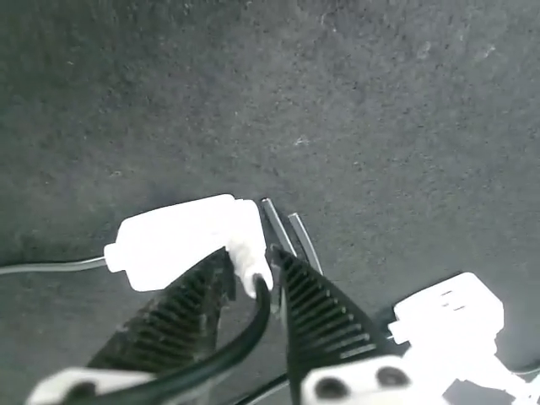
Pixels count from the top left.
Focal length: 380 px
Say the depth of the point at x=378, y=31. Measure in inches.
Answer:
6.1 in
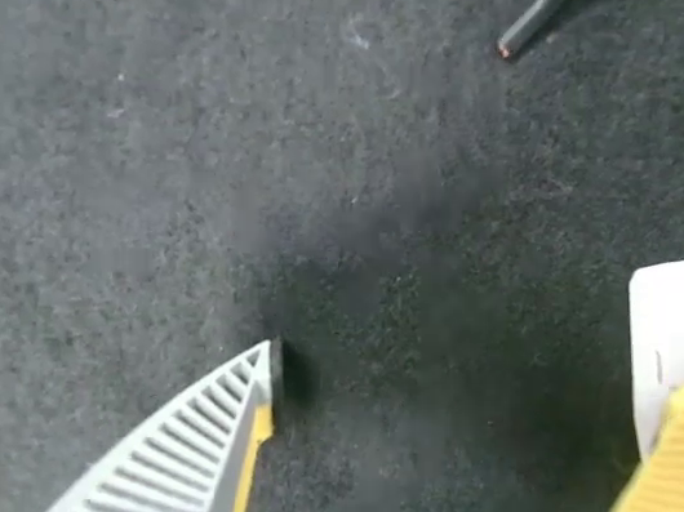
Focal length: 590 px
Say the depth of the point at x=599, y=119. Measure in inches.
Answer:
4.7 in
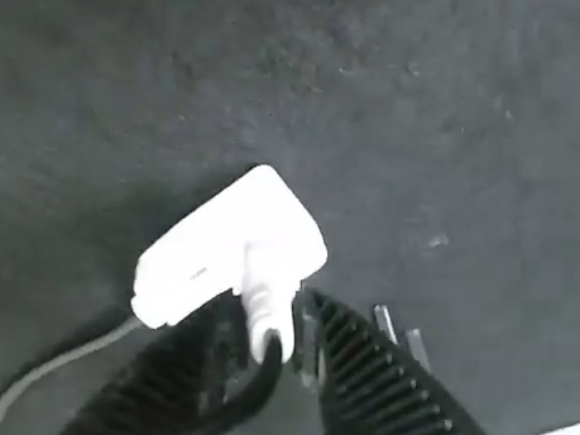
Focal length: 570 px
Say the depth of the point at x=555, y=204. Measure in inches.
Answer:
7.7 in
